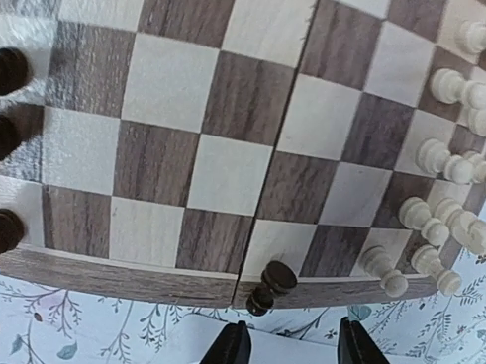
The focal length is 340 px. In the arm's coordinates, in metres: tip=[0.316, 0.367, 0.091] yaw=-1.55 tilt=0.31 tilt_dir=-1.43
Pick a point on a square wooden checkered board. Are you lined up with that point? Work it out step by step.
Square wooden checkered board: at (232, 111)
Going straight down, the gripper lands at: (251, 239)
Offset right in the image ≈ -0.003 m
Offset up in the image ≈ 0.056 m
Image right, in the arm's axes = (cos(yaw), sin(yaw)) = (cos(-1.55), sin(-1.55)) = (0.021, -1.000)
Image up, in the arm's axes = (-sin(yaw), cos(yaw)) = (1.000, 0.021)
Move = offset right · image right + offset up · image up = -0.003 · (0.021, -1.000) + 0.056 · (1.000, 0.021) = (0.056, 0.004) m
Goal = tip + move = (0.316, 0.367) + (0.056, 0.004) = (0.372, 0.371) m
Distance to move = √(0.056² + 0.004²) = 0.056 m
Lined up (within 0.02 m)? 0.056 ≥ 0.02, so no
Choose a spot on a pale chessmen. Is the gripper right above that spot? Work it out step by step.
Pale chessmen: at (426, 260)
Going straight down, the gripper lands at: (251, 239)
Offset right in the image ≈ 0.093 m
Offset up in the image ≈ -0.034 m
Image right, in the arm's axes = (cos(yaw), sin(yaw)) = (cos(-1.55), sin(-1.55)) = (0.021, -1.000)
Image up, in the arm's axes = (-sin(yaw), cos(yaw)) = (1.000, 0.021)
Move = offset right · image right + offset up · image up = 0.093 · (0.021, -1.000) + (-0.034) · (1.000, 0.021) = (-0.032, -0.094) m
Goal = tip + move = (0.316, 0.367) + (-0.032, -0.094) = (0.284, 0.273) m
Distance to move = √((-0.032)² + (-0.094)²) = 0.099 m
Lined up (within 0.02 m)? 0.099 ≥ 0.02, so no
